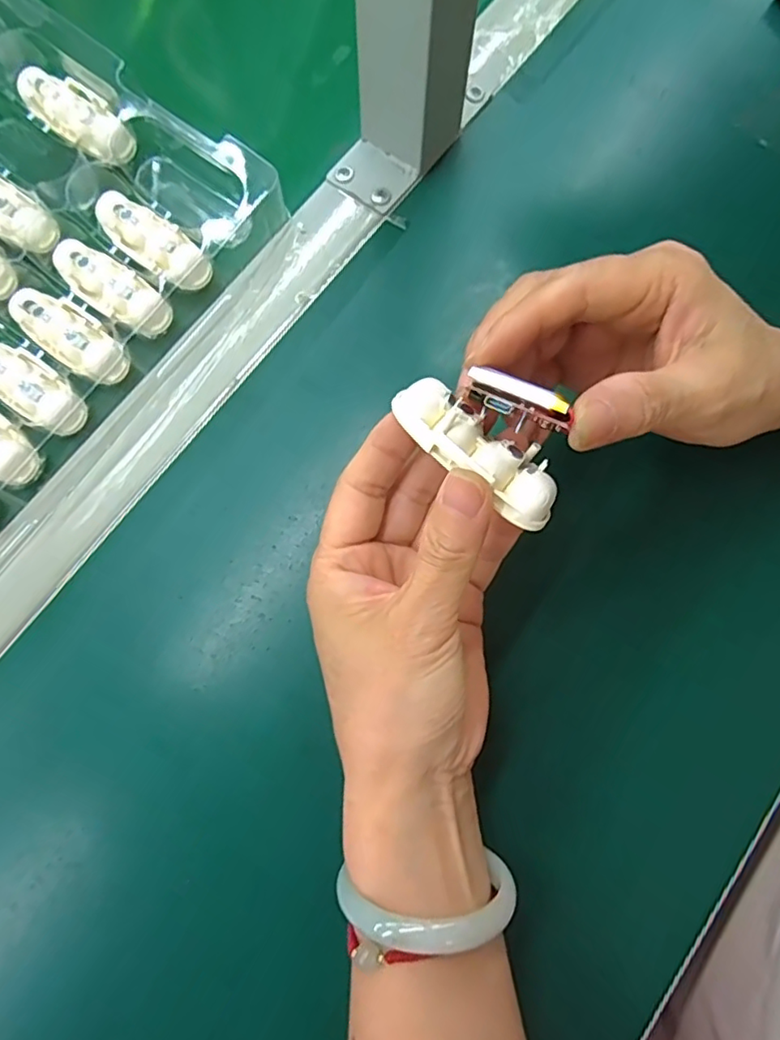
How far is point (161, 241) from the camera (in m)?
0.280
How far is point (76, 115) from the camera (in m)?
0.287
